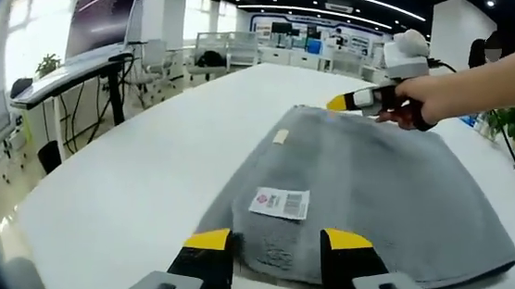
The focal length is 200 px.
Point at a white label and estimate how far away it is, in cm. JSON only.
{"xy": [276, 203], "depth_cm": 16.6}
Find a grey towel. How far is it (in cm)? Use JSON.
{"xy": [383, 182], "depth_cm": 20.8}
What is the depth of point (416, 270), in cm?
10.6
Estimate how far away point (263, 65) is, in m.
0.95
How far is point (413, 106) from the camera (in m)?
0.25
